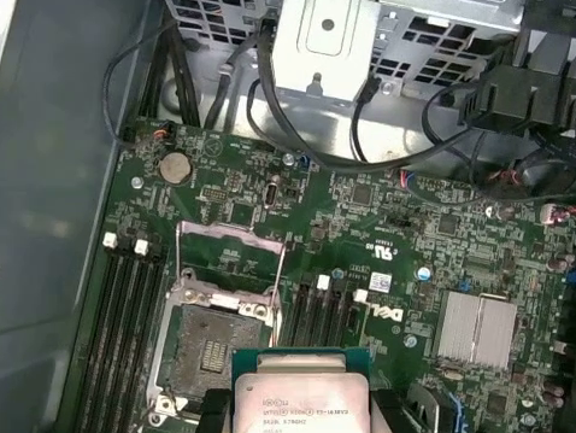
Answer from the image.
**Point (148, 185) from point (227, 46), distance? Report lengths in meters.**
0.110 meters

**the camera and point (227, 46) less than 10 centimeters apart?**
No

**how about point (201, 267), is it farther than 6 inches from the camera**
Yes

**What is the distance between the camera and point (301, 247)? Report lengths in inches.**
12.2 inches

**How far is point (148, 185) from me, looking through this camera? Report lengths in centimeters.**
31.3 centimeters

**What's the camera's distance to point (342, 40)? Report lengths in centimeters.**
23.8 centimeters

